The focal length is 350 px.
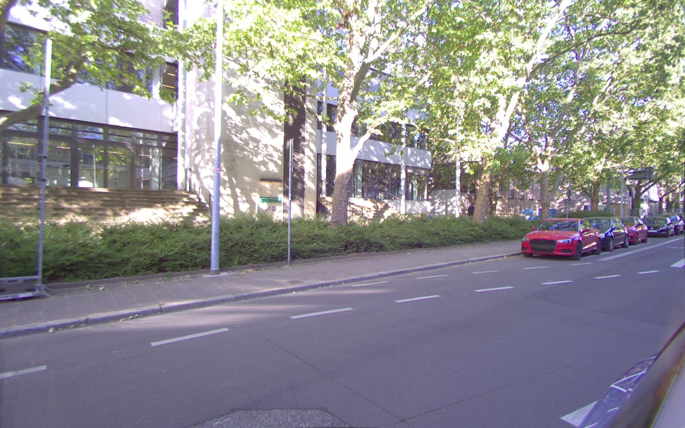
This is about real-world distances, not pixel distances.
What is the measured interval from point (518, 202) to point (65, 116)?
5391 centimetres

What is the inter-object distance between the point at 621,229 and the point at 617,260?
19.2 feet

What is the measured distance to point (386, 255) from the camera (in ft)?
37.2

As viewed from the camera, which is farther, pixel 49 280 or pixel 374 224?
pixel 374 224

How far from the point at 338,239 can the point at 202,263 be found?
411 cm

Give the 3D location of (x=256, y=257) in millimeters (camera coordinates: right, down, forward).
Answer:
(-2077, 1160, 9010)

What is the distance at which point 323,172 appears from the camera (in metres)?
21.5

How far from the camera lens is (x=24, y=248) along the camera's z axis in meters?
6.28

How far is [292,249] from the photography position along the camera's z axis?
9.57 m

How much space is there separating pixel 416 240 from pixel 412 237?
40cm

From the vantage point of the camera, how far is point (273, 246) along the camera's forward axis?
936cm

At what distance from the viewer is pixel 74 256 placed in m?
6.58

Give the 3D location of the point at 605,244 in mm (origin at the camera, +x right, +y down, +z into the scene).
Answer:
(11380, 1434, 15038)

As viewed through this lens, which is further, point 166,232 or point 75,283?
point 166,232

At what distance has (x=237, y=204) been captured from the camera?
1697 cm

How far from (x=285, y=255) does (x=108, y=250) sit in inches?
158

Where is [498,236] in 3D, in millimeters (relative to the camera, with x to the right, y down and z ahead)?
(7728, 1241, 17029)

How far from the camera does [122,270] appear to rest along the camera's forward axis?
709cm

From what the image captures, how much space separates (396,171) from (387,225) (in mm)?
23967

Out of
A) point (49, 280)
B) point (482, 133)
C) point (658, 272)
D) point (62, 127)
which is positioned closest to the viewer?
point (49, 280)

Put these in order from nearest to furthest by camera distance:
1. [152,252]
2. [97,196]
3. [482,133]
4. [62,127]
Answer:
[152,252] < [97,196] < [482,133] < [62,127]

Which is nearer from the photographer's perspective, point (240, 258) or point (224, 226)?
point (240, 258)

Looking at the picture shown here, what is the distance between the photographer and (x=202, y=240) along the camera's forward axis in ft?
28.2
